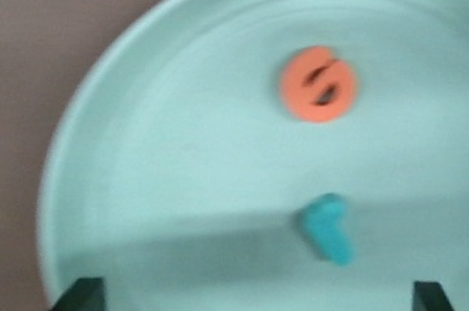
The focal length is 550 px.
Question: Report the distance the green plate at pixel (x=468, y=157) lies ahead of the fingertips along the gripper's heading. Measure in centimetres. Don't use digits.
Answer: five centimetres

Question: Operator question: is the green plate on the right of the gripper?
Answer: yes

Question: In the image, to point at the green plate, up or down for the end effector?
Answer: up

